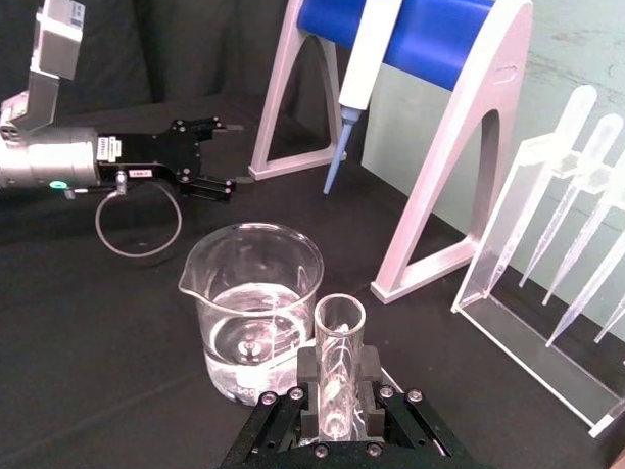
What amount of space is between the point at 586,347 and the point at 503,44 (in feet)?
0.997

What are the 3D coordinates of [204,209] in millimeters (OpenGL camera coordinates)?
(-143, 32, -531)

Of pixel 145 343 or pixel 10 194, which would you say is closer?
pixel 145 343

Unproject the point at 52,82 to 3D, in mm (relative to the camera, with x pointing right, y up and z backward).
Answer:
(-197, 115, -299)

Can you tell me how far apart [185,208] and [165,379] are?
24.8 cm

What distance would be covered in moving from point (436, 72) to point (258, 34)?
0.593 m

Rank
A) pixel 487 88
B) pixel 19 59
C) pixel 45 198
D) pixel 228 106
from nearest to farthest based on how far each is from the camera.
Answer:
pixel 487 88
pixel 45 198
pixel 19 59
pixel 228 106

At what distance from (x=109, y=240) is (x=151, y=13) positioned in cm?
49.0

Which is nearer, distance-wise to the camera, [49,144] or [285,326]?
[285,326]

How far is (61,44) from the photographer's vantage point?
0.899ft

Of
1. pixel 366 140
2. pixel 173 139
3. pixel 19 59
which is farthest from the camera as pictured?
pixel 366 140

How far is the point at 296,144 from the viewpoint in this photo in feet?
2.337

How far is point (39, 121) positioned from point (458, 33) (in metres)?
0.354

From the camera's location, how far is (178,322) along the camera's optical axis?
1.257 ft

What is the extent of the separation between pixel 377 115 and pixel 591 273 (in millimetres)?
566

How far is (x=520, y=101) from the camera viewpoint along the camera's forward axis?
0.705m

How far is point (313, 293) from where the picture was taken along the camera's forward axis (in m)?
0.269

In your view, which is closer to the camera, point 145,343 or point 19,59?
point 145,343

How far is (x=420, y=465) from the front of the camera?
0.320ft

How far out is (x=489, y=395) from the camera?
34.9 cm

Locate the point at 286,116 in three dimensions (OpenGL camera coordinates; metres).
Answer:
(-0.052, 0.233, -0.795)

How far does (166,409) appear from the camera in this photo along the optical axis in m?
0.317

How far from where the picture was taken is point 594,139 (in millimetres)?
281
